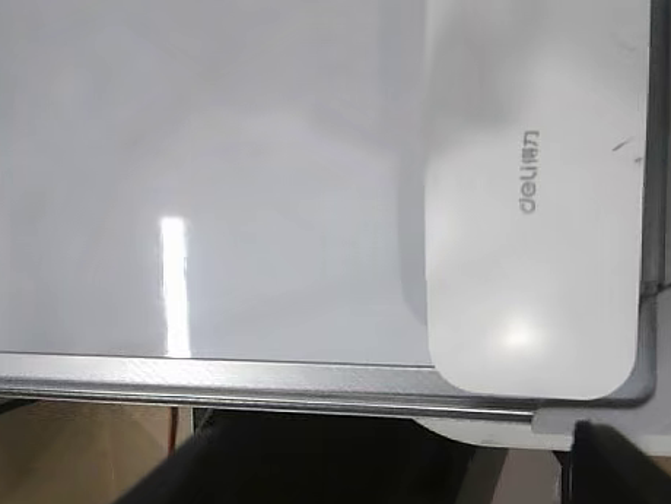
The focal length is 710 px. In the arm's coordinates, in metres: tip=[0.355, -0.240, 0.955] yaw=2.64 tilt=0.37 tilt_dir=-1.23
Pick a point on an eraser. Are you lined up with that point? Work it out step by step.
Eraser: pixel (536, 206)
Going straight down, the gripper lands at: (482, 349)
Offset right in the picture ≈ 0.015 m
Offset up in the picture ≈ 0.043 m
Picture right, in the arm's axes = (cos(yaw), sin(yaw)) = (cos(2.64), sin(2.64)) = (-0.877, 0.481)
Picture up, in the arm's axes = (-sin(yaw), cos(yaw)) = (-0.481, -0.877)
Move = offset right × picture right + offset up × picture up = 0.015 × (-0.877, 0.481) + 0.043 × (-0.481, -0.877) = (-0.034, -0.030) m
Goal = tip + move = (0.355, -0.240) + (-0.034, -0.030) = (0.321, -0.270) m
Length of the move = √((-0.034)² + (-0.030)²) = 0.045 m
Lined up (within 0.02 m)? 0.045 ≥ 0.02, so no
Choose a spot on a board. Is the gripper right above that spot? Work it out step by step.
Board: pixel (155, 176)
Going straight down, the gripper lands at: (482, 349)
Offset right in the picture ≈ -0.128 m
Offset up in the picture ≈ 0.052 m
Picture right, in the arm's axes = (cos(yaw), sin(yaw)) = (cos(2.64), sin(2.64)) = (-0.877, 0.481)
Picture up, in the arm's axes = (-sin(yaw), cos(yaw)) = (-0.481, -0.877)
Move = offset right × picture right + offset up × picture up = -0.128 × (-0.877, 0.481) + 0.052 × (-0.481, -0.877) = (0.087, -0.107) m
Goal = tip + move = (0.355, -0.240) + (0.087, -0.107) = (0.442, -0.347) m
Length of the move = √(0.087² + (-0.107)²) = 0.138 m
Lined up (within 0.02 m)? 0.138 ≥ 0.02, so no
